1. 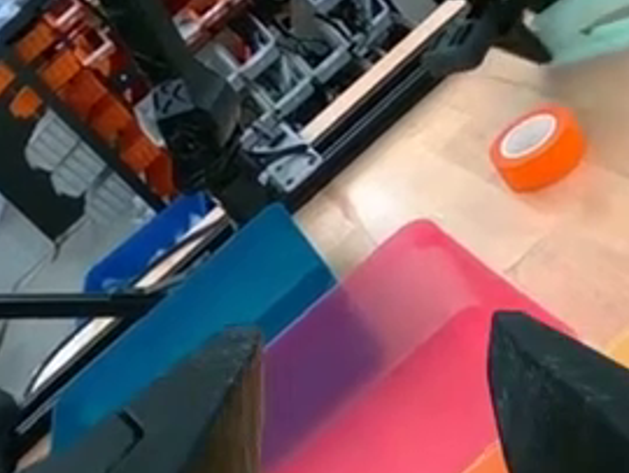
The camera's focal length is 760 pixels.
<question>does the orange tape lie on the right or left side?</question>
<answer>right</answer>
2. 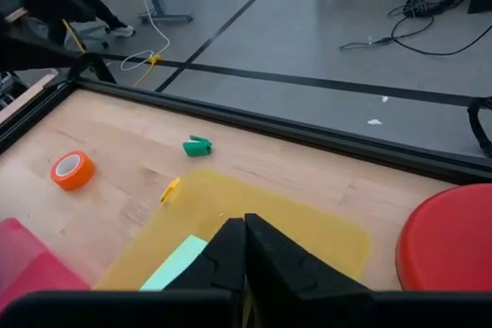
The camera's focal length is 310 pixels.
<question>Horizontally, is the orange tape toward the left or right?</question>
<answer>left</answer>
